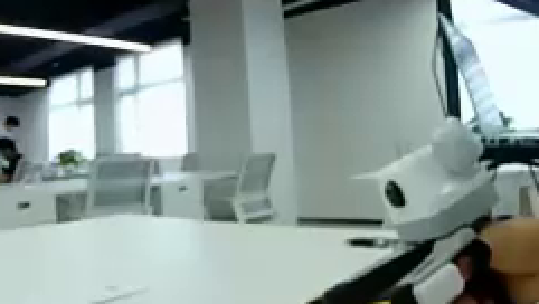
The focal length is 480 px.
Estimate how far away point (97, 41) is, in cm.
565.3
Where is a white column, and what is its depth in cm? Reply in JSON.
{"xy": [235, 23], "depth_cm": 484.3}
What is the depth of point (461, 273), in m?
0.26
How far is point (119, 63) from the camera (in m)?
6.05
